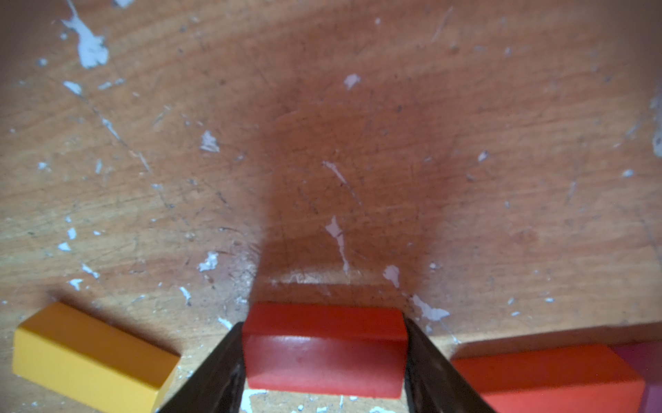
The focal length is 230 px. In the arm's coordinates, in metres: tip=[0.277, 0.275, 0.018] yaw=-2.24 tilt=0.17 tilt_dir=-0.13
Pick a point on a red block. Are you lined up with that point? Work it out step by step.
Red block: pixel (313, 349)
Spot straight below the gripper: (325, 334)
Error right in the picture ≈ -0.004 m
Error up in the picture ≈ 0.005 m (as if seen from straight overhead; perspective puts the point's pixel below the landing spot)
Picture right, in the arm's axes = (cos(yaw), sin(yaw)) = (cos(-2.24), sin(-2.24)) = (-0.620, -0.784)
Picture up, in the arm's axes = (-sin(yaw), cos(yaw)) = (0.784, -0.620)
Move = error right * picture right + error up * picture up = -0.004 * (-0.620, -0.784) + 0.005 * (0.784, -0.620) = (0.006, 0.000) m
Target = tip + move = (0.277, 0.275) + (0.006, 0.000) = (0.283, 0.275) m
Length of the move = sqrt(0.006^2 + 0.000^2) = 0.006 m
Lined up (within 0.02 m)? 0.006 < 0.02, so yes
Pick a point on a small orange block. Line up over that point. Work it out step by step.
Small orange block: pixel (74, 355)
Spot straight below the gripper: (325, 334)
Error right in the picture ≈ -0.103 m
Error up in the picture ≈ -0.009 m
Picture right, in the arm's axes = (cos(yaw), sin(yaw)) = (cos(-2.24), sin(-2.24)) = (-0.620, -0.784)
Picture up, in the arm's axes = (-sin(yaw), cos(yaw)) = (0.784, -0.620)
Move = error right * picture right + error up * picture up = -0.103 * (-0.620, -0.784) + (-0.009) * (0.784, -0.620) = (0.057, 0.086) m
Target = tip + move = (0.277, 0.275) + (0.057, 0.086) = (0.334, 0.361) m
Length of the move = sqrt(0.057^2 + 0.086^2) = 0.103 m
Lined up before the move (within 0.02 m)? 0.103 >= 0.02, so no
